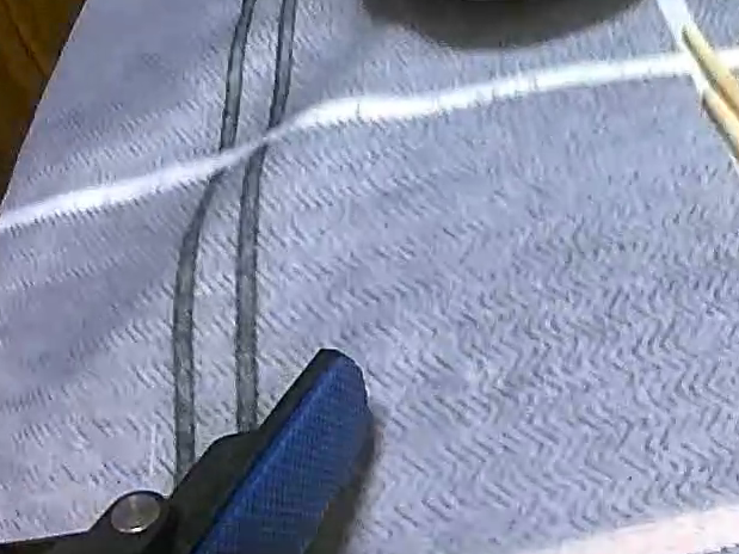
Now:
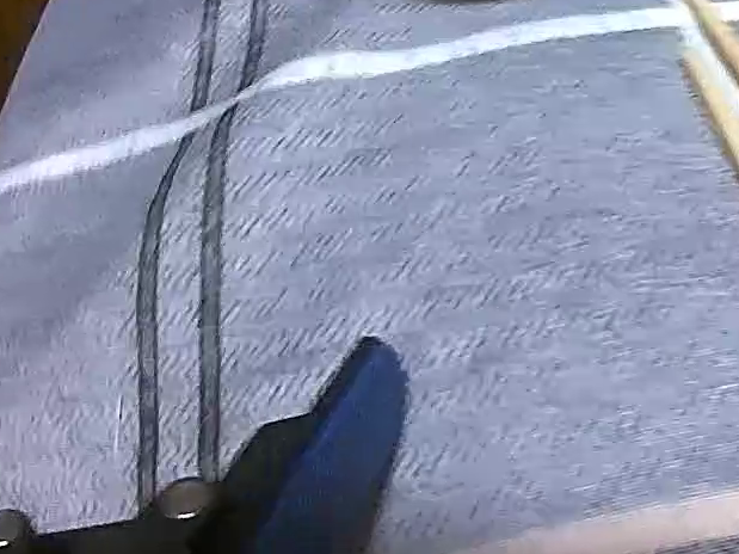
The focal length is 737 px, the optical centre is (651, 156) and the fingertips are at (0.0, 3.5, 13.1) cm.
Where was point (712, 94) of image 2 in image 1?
[722, 134]
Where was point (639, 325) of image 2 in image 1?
[663, 349]
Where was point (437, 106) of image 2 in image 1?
[463, 148]
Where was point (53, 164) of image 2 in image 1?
[80, 198]
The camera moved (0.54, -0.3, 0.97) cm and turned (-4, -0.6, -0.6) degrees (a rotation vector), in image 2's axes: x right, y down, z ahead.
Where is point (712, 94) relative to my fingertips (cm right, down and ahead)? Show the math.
Match in image 1: (722, 134)
Lens distortion: small
Without the rotation = (722, 134) rotated by (4, 0.6, 0.6) degrees = (731, 83)
Disparity in x = 731 - 712 = 19 px
Pixels from centre = 731 - 651 = 80 px
Depth = (focal length × move right - pixels from centre × move ahead) / disparity = (737 × 0.54 - 80 × 0.97) / 19 = (397.98 - 77.6) / 19 = 320.38 / 19 = 16.9 cm
Right of the camera = (x - centre x) × depth / focal length = (712 - 651) × 16.9 / 737 = 1.4 cm
Down from the camera = (y - centre y) × depth / focal length = (94 - 156) × 16.9 / 737 = -1.4 cm
From the fingertips = (right, down, depth) - fingertips = (1.4, -1.4, 16.9) - (0.0, 3.5, 13.1) = (1.4, -4.9, 3.8) cm
Would the fingertips close on that exact spot? no
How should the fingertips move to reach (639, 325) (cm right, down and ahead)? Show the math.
Match in image 1: (663, 349)
Lens distortion: small
Without the rotation = (663, 349) rotated by (4, 0.6, 0.6) degrees = (669, 295)
Disparity in x = 669 - 639 = 30 px
Pixels from centre = 669 - 651 = 18 px
Depth = (focal length × move right - pixels from centre × move ahead) / disparity = (737 × 0.54 - 18 × 0.97) / 30 = (397.98 - 17.46) / 30 = 380.52 / 30 = 12.7 cm
Right of the camera = (x - centre x) × depth / focal length = (639 - 651) × 12.7 / 737 = -0.2 cm
Down from the camera = (y - centre y) × depth / focal length = (325 - 156) × 12.7 / 737 = 2.9 cm
From the fingertips = (right, down, depth) - fingertips = (-0.2, 2.9, 12.7) - (0.0, 3.5, 13.1) = (-0.2, -0.6, -0.4) cm
Would the fingertips close on that exact spot? yes
